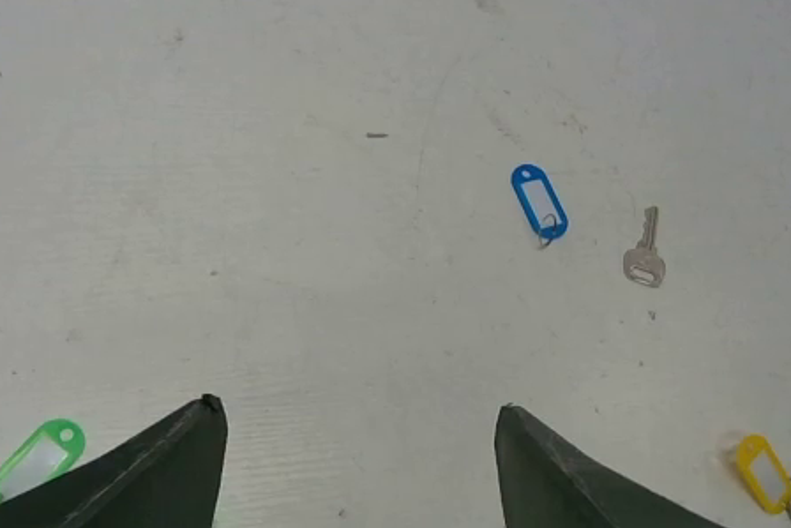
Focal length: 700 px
[INFO] gap fingertips the loose key at (647, 249) (millimetres): 307
[INFO] gap fingertips the green tag at (34, 461) (millimetres): 220
